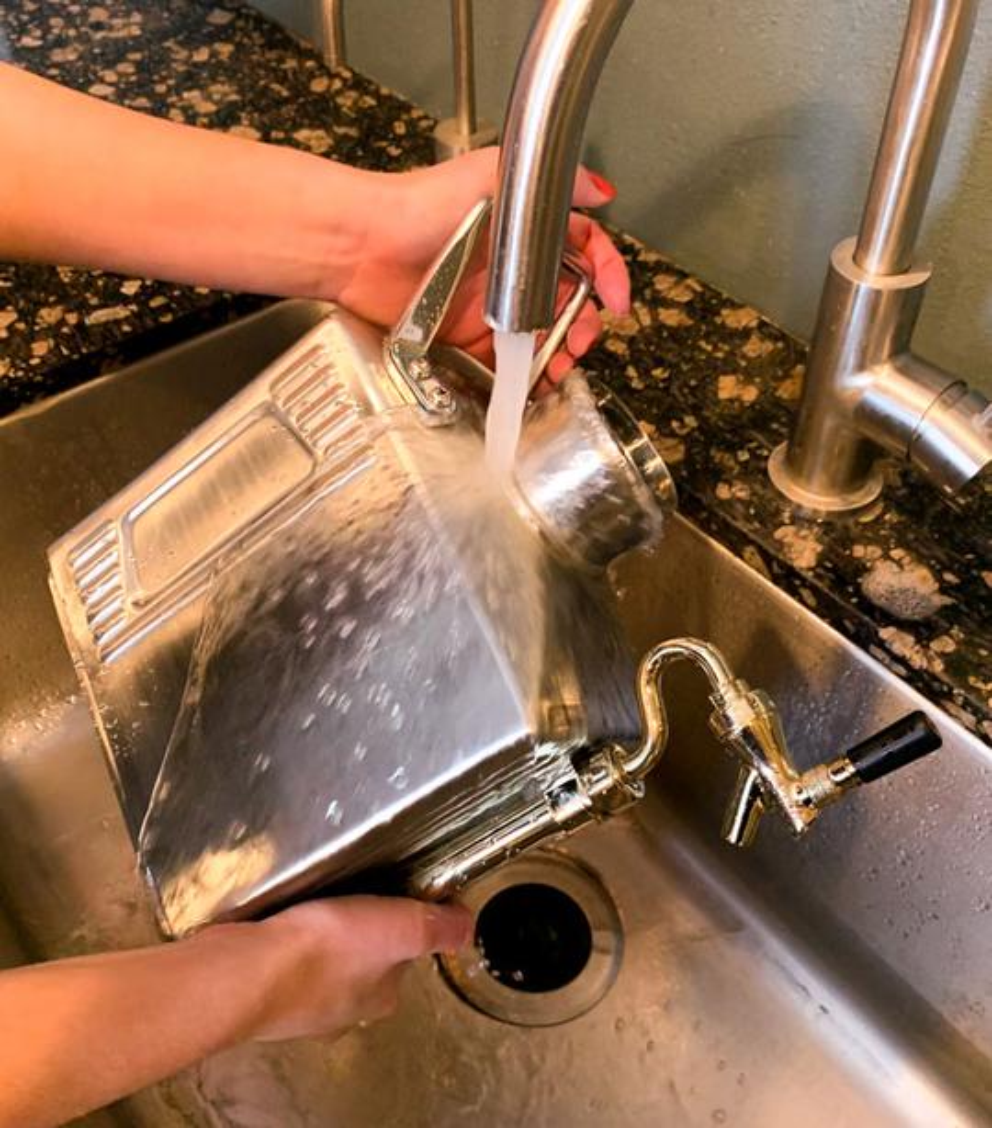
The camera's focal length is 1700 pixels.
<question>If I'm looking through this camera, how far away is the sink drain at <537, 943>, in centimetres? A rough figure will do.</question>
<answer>Its depth is about 102 cm.</answer>
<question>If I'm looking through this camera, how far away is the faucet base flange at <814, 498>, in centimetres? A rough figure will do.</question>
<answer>Its depth is about 90 cm.</answer>
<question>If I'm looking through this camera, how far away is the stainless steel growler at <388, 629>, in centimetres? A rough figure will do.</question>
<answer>Its depth is about 76 cm.</answer>
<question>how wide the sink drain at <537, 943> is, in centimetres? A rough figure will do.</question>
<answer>I'd put it at 10 cm.</answer>
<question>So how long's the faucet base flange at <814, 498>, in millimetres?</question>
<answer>Looks like 57 mm.</answer>
